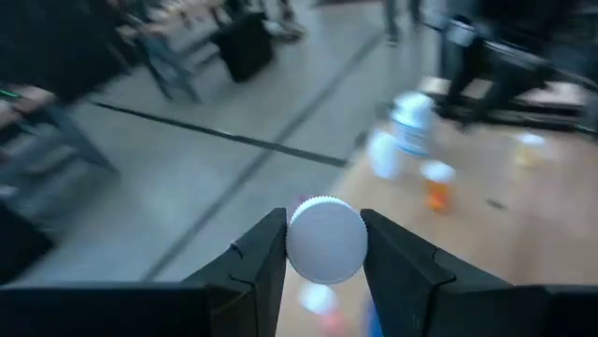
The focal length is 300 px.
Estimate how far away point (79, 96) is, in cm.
386.4
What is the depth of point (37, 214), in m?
2.538
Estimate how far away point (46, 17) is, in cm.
343.5
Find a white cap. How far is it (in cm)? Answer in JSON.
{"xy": [327, 240], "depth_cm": 9.4}
